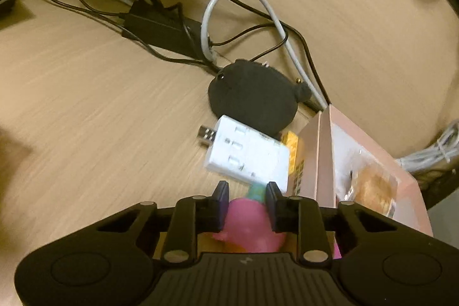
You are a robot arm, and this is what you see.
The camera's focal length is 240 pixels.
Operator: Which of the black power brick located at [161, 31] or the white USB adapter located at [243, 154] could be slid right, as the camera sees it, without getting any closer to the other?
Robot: the white USB adapter
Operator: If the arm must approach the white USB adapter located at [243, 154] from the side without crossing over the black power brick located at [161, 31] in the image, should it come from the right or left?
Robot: right
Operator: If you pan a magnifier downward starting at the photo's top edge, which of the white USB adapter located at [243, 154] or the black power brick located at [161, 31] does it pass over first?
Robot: the black power brick
